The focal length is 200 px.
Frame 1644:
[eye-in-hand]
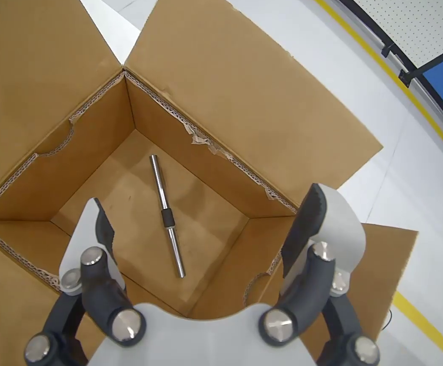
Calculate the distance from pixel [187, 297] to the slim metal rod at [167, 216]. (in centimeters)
14.6 cm
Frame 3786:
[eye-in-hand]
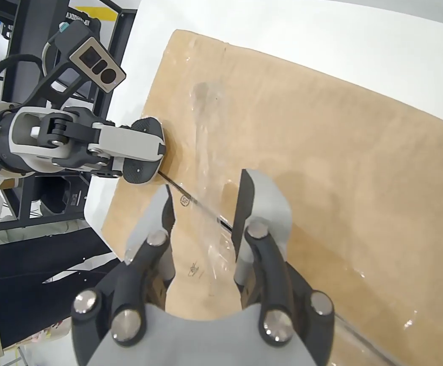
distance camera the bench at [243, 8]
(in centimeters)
30.4 cm
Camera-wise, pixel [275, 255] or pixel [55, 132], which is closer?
Pixel [275, 255]
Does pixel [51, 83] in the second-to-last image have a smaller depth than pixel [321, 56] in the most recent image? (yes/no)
Yes
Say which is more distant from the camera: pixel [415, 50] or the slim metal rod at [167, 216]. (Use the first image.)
Pixel [415, 50]
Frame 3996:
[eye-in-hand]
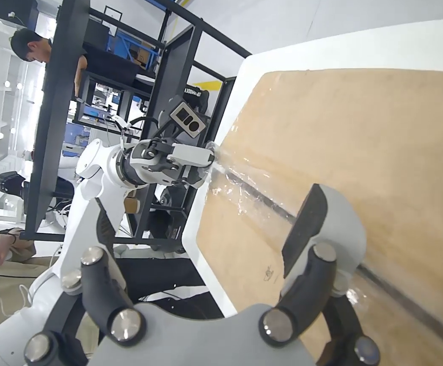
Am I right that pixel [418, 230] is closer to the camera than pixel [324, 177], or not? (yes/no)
Yes
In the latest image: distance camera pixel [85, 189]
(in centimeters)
35.9 cm
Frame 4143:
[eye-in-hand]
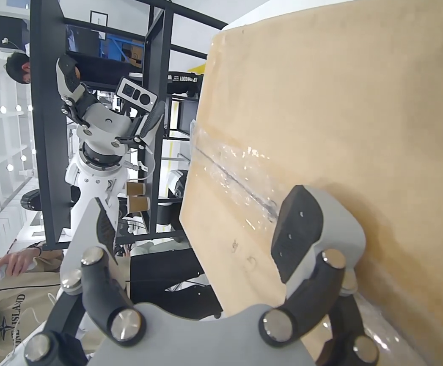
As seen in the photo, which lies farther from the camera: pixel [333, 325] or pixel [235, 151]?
Pixel [235, 151]
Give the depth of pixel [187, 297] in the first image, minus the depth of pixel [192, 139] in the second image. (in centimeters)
18.8 cm
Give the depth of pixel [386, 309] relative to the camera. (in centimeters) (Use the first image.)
15.6 cm
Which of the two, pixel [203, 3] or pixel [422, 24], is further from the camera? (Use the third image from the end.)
Pixel [203, 3]
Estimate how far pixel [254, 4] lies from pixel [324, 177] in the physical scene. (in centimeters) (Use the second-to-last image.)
203.0 cm
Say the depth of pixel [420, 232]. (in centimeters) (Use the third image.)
11.0 cm
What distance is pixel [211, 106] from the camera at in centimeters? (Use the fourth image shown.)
21.5 cm
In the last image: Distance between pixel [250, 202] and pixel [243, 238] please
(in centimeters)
3.2 cm
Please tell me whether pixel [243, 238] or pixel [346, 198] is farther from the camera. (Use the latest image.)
Pixel [243, 238]
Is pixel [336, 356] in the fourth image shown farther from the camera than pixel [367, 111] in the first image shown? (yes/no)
No
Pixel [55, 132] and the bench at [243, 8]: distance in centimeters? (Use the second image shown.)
32.8 cm
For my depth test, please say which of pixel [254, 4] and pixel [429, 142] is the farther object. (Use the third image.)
Pixel [254, 4]
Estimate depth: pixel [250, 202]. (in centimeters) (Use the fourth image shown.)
16.7 cm
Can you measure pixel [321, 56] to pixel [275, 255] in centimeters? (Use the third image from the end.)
28.3 cm
